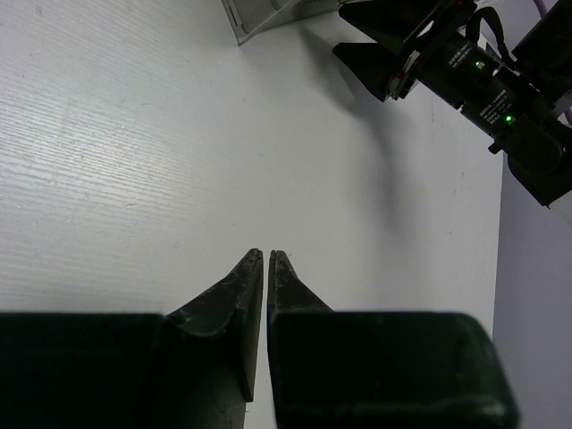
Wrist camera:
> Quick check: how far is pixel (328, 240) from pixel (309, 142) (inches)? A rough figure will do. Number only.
4
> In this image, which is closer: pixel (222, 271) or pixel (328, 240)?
pixel (222, 271)
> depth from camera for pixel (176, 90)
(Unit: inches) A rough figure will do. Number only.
12
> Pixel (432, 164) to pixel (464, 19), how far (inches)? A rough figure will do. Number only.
10
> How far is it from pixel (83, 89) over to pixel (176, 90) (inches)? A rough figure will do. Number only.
3
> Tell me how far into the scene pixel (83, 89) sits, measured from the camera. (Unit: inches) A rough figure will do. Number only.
10
